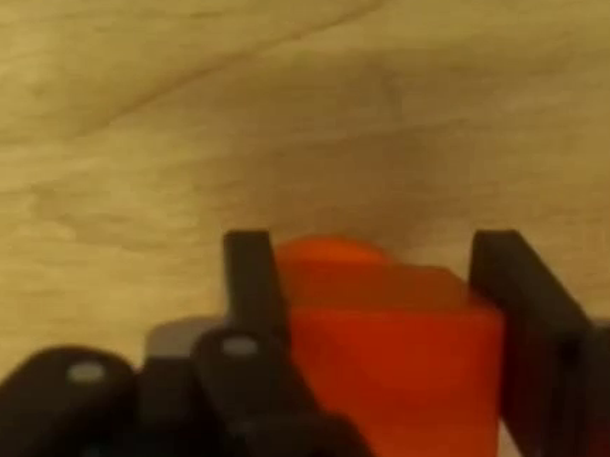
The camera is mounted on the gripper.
> At what distance from the camera does pixel (x=242, y=140) appear? Use a full sentence.
Relative to the camera, pixel (x=242, y=140) sits at a depth of 18.8 cm.
> How far from the camera would you say pixel (x=310, y=354) is? Use a full sentence.
The range from the camera to pixel (x=310, y=354) is 14.7 cm.
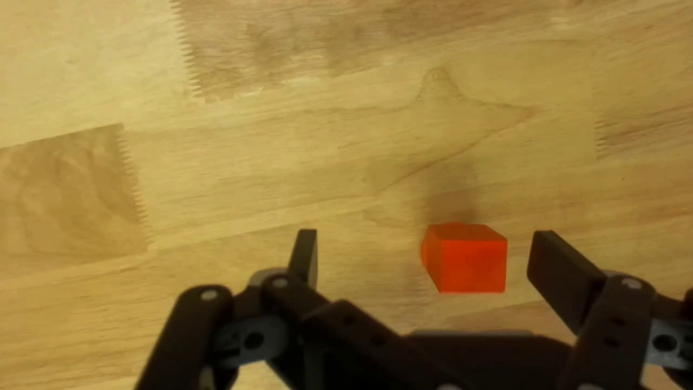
> At what distance from the camera does pixel (x=135, y=279) appear? Use a full sentence.
Relative to the camera, pixel (x=135, y=279) sits at a depth of 24.0 cm.
> How far from the camera would you say pixel (x=354, y=219) is? Use a full sentence.
The range from the camera to pixel (x=354, y=219) is 23.4 cm.
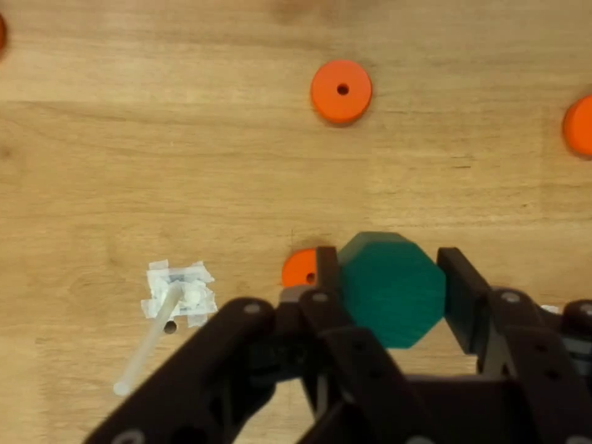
> At what distance from the camera does pixel (x=382, y=298) appear? Use a full sentence.
Relative to the camera, pixel (x=382, y=298) sits at a depth of 15.3 cm.
> How far from the camera would you say pixel (x=0, y=126) is? Use a full sentence.
The range from the camera to pixel (x=0, y=126) is 28.8 cm.
